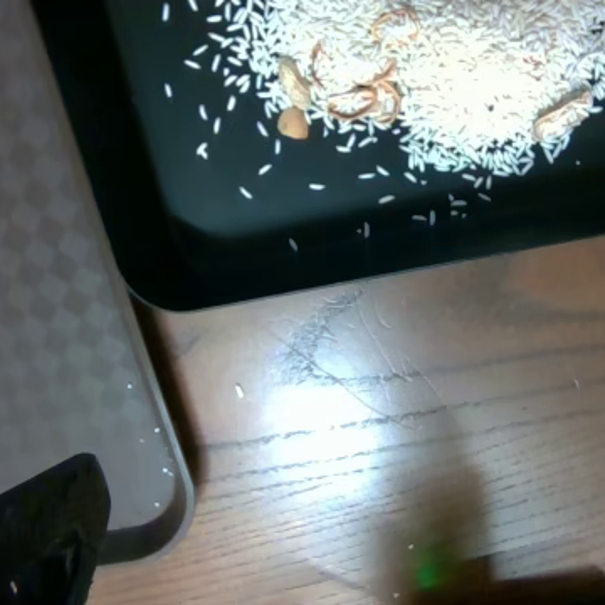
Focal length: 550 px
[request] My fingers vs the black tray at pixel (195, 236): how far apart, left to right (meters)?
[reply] Roughly 0.080 m to the left for the black tray at pixel (195, 236).
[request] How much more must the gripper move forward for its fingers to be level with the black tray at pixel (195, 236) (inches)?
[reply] 6.7 in or so.
